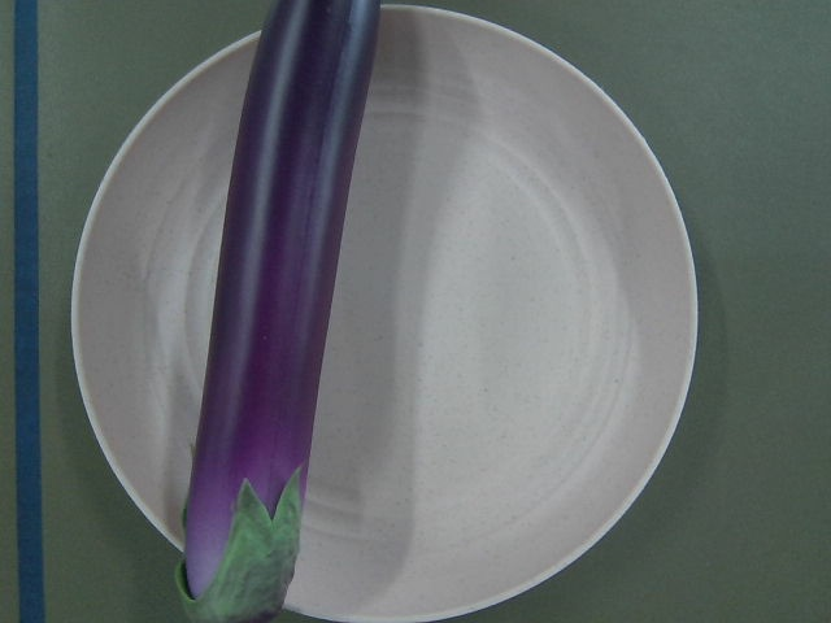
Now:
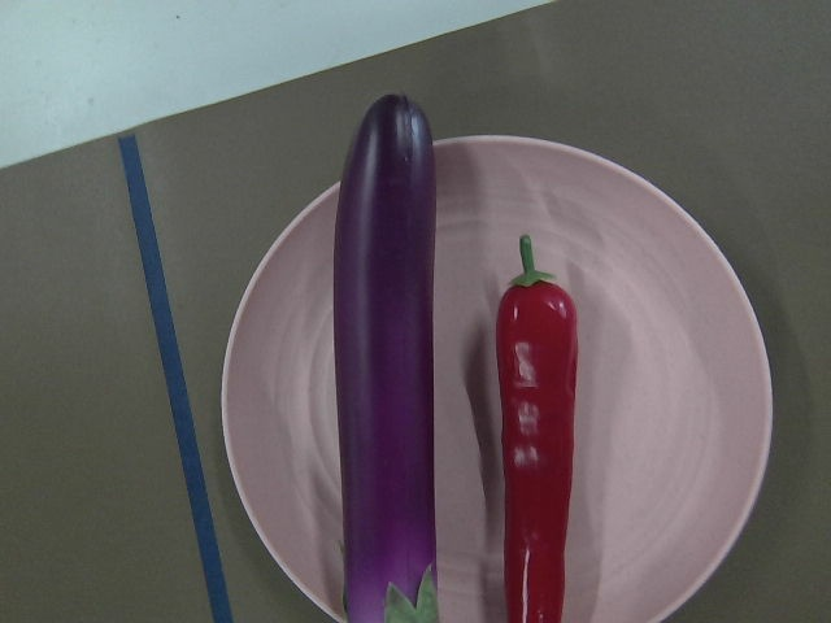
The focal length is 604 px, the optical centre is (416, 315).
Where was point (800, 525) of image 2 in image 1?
[705, 491]
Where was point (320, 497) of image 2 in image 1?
[179, 400]
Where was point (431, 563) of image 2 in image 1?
[300, 468]
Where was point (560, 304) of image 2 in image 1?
moved
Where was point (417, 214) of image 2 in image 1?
[350, 58]
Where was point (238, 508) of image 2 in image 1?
[75, 405]
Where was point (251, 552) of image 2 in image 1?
[82, 460]
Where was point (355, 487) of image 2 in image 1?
[222, 363]
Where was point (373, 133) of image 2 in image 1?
out of view
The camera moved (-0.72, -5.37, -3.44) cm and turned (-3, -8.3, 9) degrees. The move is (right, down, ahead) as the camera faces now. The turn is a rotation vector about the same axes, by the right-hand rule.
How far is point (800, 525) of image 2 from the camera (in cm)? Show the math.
Same point in image 1: (705, 491)
Lens distortion: small
With the camera's turn undone = (705, 491) rotated by (3, 8.3, -9) degrees = (841, 413)
Parallax in y = 413 - 525 = -112 px
Pixels from centre = 413 - 315 = 98 px
Depth = (focal length × move down - pixels from centre × move ahead) / parallax = (604 × (-5.37) - 98 × (-3.44)) / (-112) = (-3243.48 - (-337.12)) / (-112) = -2906.36 / (-112) = 25.9 cm
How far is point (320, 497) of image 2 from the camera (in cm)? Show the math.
Same point in image 1: (179, 400)
Lens distortion: small
With the camera's turn undone = (179, 400) rotated by (3, 8.3, -9) degrees = (289, 393)
Parallax in y = 393 - 497 = -104 px
Pixels from centre = 393 - 315 = 78 px
Depth = (focal length × move down - pixels from centre × move ahead) / parallax = (604 × (-5.37) - 78 × (-3.44)) / (-104) = (-3243.48 - (-268.32)) / (-104) = -2975.16 / (-104) = 28.6 cm
